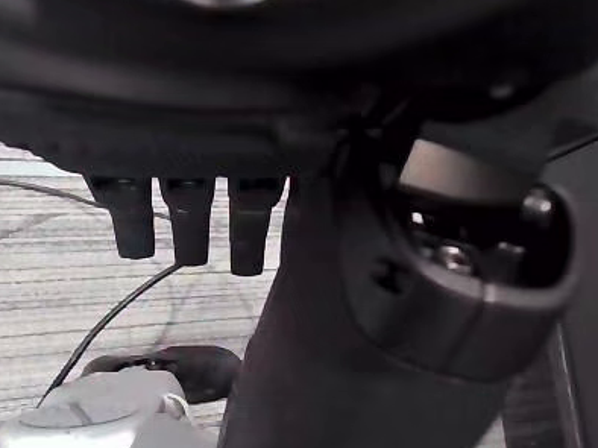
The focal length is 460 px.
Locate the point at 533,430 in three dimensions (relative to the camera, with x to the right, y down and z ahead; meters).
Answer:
(0.340, 0.303, 0.687)

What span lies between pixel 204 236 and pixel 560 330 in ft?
1.25

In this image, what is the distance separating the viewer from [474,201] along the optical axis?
55 millimetres

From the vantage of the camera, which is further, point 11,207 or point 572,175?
point 11,207

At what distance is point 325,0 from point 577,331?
44.5 centimetres

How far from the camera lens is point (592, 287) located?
397 mm

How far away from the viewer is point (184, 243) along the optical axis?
155 mm

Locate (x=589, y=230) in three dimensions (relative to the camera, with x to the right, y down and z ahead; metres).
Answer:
(0.230, 0.007, 0.398)

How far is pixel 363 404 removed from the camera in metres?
0.06

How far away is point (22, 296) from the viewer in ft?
1.56

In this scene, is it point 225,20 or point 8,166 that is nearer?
point 225,20

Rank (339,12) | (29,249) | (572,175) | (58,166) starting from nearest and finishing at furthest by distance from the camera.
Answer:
(339,12) → (58,166) → (572,175) → (29,249)

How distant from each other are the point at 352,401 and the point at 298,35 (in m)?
0.04

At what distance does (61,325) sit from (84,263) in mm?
77

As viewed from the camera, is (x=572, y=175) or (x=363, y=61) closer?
(x=363, y=61)

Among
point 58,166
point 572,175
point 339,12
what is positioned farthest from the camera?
point 572,175

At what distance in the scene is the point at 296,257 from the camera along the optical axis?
0.215 feet

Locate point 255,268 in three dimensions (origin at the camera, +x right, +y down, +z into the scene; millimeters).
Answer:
(-16, 16, 166)

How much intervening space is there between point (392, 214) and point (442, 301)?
0.037 ft

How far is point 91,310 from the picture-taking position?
50.1cm

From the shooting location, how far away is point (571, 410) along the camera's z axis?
16.26 inches

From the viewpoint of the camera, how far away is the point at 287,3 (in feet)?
0.14

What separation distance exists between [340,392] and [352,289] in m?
0.02
